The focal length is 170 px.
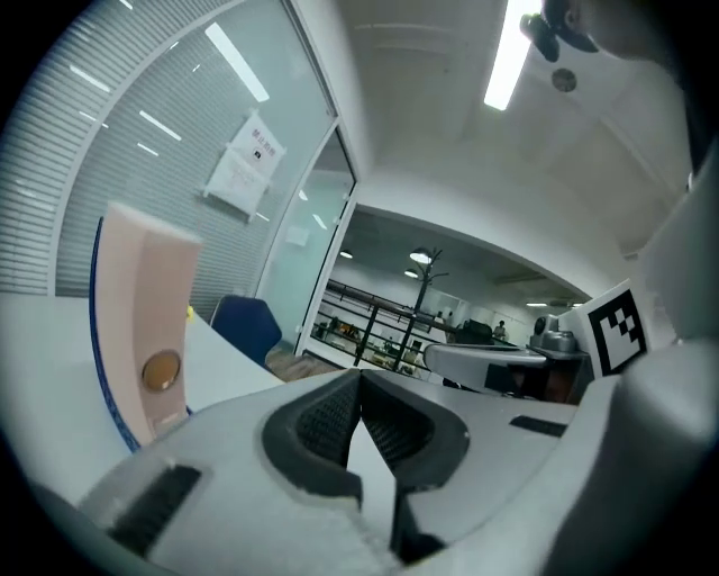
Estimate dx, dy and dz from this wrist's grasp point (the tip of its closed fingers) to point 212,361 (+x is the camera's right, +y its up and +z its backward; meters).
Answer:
(-0.414, -0.155, -0.253)

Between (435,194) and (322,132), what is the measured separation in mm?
1545

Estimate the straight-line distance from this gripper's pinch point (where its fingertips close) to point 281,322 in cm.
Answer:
167.4

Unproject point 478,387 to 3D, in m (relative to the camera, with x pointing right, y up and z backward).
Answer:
(0.095, -0.080, -0.107)

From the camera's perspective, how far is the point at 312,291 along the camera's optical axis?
77.30 inches

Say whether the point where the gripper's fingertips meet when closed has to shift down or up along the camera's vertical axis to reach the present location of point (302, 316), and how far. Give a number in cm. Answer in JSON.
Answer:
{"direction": "down", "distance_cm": 29.9}

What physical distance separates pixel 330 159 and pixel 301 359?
2.164m

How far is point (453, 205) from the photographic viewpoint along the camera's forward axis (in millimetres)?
1862

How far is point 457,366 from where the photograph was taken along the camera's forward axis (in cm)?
12.3

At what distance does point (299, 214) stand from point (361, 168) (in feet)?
3.739

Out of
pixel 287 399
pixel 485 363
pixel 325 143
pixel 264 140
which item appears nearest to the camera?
pixel 287 399

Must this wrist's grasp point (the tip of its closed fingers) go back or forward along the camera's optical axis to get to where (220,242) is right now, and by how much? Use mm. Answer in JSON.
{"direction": "forward", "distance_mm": 602}

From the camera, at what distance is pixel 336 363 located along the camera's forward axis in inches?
76.26

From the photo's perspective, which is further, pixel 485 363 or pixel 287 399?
pixel 485 363

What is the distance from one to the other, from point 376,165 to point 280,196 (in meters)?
1.785

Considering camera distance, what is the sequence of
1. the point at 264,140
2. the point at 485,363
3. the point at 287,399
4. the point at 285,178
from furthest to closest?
1. the point at 285,178
2. the point at 264,140
3. the point at 485,363
4. the point at 287,399

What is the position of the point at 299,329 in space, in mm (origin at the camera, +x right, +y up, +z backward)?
(-711, -504, -1934)

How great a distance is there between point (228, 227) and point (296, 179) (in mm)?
582

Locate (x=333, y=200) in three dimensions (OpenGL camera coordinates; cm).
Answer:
(-27.7, 92.7, -169.6)

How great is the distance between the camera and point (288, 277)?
1441 millimetres

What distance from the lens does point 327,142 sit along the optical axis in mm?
1197

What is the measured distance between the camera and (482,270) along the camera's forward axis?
3.783 m

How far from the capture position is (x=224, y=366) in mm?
373

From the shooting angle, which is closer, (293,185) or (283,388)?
(283,388)

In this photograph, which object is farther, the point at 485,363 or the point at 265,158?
the point at 265,158

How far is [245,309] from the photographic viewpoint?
806mm

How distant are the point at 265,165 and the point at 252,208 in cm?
25.2
